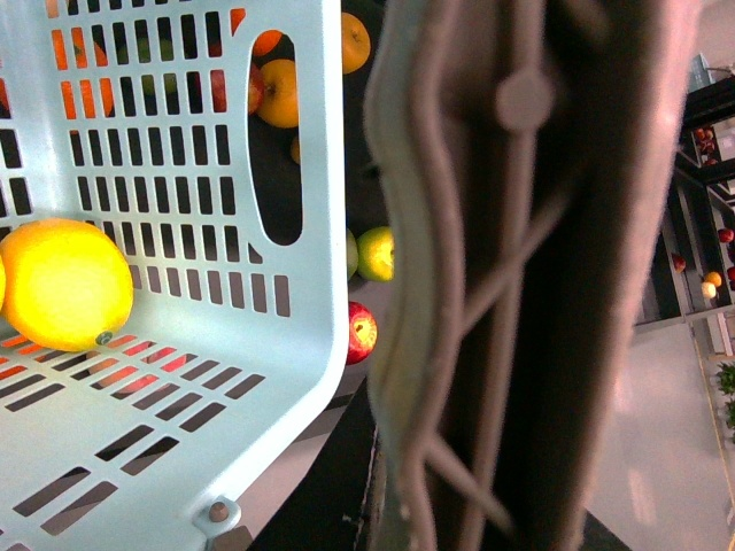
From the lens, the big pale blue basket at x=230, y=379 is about 9.5 inches away.
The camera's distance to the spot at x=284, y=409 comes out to 8.5 inches.
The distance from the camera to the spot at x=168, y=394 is 9.0 inches.
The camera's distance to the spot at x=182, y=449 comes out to 7.6 inches.
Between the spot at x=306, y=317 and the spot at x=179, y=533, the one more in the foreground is the spot at x=179, y=533.
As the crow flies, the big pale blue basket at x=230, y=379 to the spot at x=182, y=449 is 2.1 inches.
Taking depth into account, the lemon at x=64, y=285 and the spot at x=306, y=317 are 5.1 inches apart.
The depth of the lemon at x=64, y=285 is 9.6 inches.
